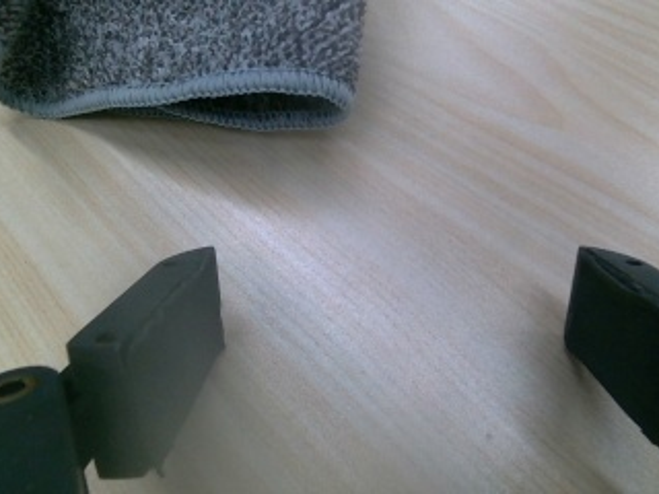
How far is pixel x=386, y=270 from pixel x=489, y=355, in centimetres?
3.1cm
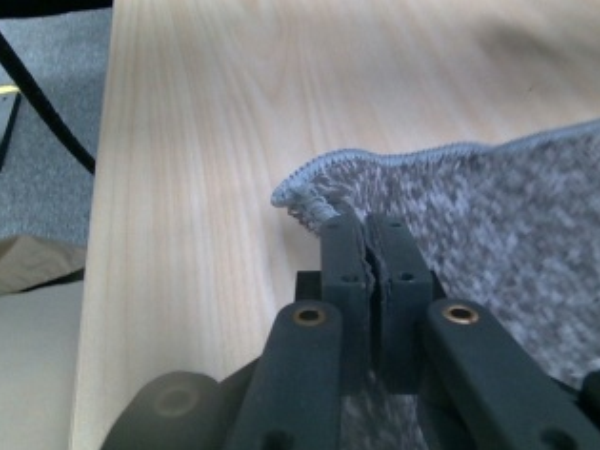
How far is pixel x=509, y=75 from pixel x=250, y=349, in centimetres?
15.4cm
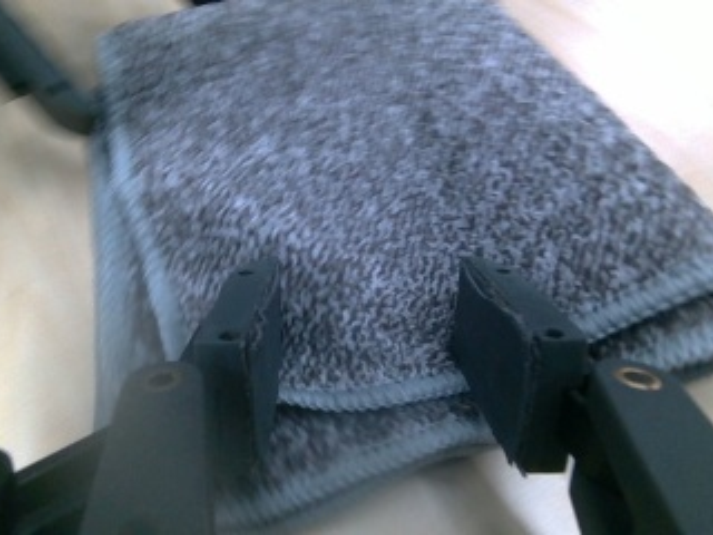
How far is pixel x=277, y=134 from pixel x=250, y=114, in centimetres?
1.4cm
